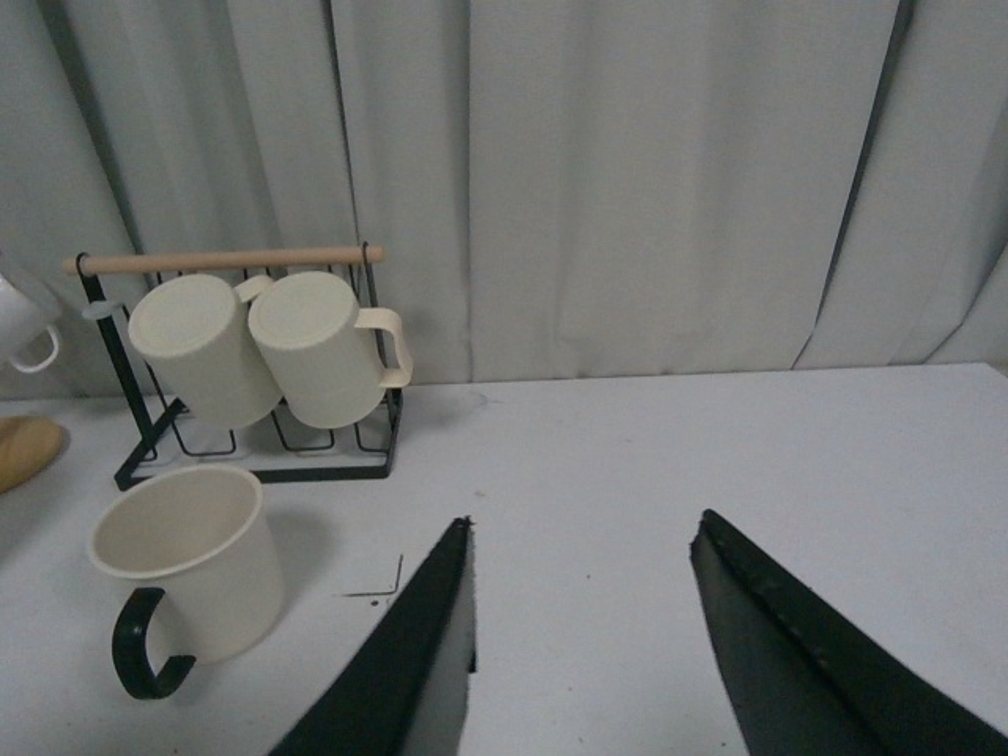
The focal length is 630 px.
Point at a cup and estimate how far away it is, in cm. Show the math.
Location: (183, 544)
Endpoints: (164, 474), (207, 661)
Size in the image = sqrt((207 - 164)**2 + (661 - 474)**2) = 192 px
Actual size ~ 11.6 cm
Distance from the camera = focal length * actual size / size in the image = 630 * 11.6 / 192 = 38.1 cm
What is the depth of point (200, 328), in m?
0.421
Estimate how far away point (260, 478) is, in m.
0.522
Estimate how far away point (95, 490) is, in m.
0.522
